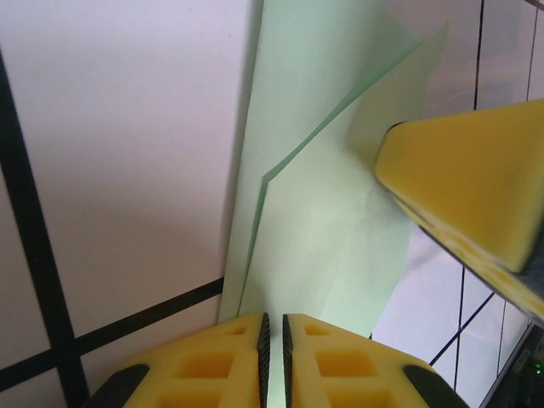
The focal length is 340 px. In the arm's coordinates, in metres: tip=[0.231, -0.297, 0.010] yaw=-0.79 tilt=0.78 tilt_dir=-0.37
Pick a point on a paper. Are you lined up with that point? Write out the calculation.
Paper: pixel (324, 50)
Spot straight below the gripper: (265, 322)
Gap right in the image ≈ 0.021 m
Gap up in the image ≈ 0.078 m
Image right, in the arm's axes = (cos(yaw), sin(yaw)) = (cos(-0.79), sin(-0.79)) = (0.704, -0.710)
Image up, in the arm's axes = (-sin(yaw), cos(yaw)) = (0.710, 0.704)
Move = gap right × image right + gap up × image up = 0.021 × (0.704, -0.710) + 0.078 × (0.710, 0.704) = (0.070, 0.040) m
Goal = tip + move = (0.231, -0.297) + (0.070, 0.040) = (0.301, -0.257) m
Distance to move = √(0.070² + 0.040²) = 0.081 m
Lined up (within 0.02 m)? 0.081 ≥ 0.02, so no
